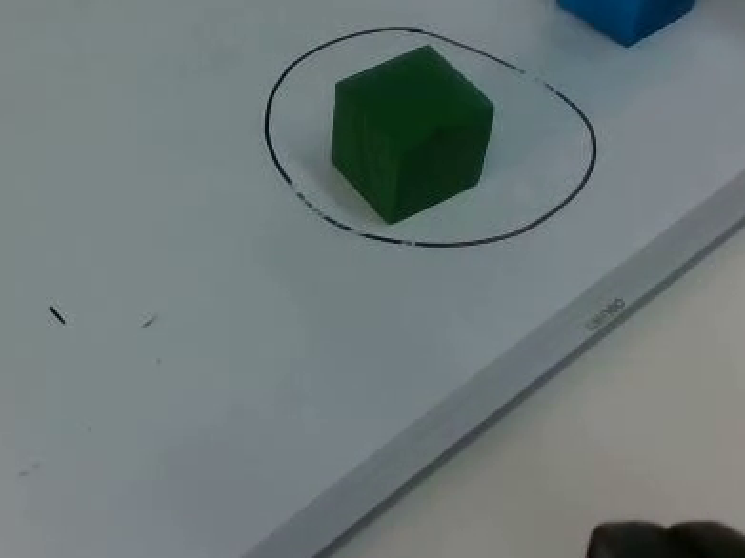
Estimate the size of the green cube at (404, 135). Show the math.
Real size ≈ 7.4 cm
Opposite edges: (335, 167), (486, 98)
Size in the image = √((486 - 335)² + (167 - 98)²) = 166 px
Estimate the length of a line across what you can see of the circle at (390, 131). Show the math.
Real size ≈ 15.7 cm
Opposite edges: (274, 88), (572, 200)
Size in the image = √((572 - 274)² + (200 - 88)²) = 318 px
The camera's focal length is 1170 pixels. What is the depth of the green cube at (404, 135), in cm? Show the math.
Distance from the camera = focal length · real size / size in the image = 1170 · 7.4 / 166 = 52.2 cm
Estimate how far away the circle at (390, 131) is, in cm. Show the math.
Distance from the camera = focal length · real size / size in the image = 1170 · 15.7 / 318 = 57.8 cm
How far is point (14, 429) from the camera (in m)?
0.464
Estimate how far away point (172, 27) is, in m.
0.631
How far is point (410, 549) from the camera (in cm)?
42.5
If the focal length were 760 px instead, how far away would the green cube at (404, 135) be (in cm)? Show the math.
Distance from the camera = focal length · real size / size in the image = 760 · 7.4 / 166 = 33.9 cm
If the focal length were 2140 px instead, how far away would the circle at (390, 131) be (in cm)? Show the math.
Distance from the camera = focal length · real size / size in the image = 2140 · 15.7 / 318 = 105.7 cm
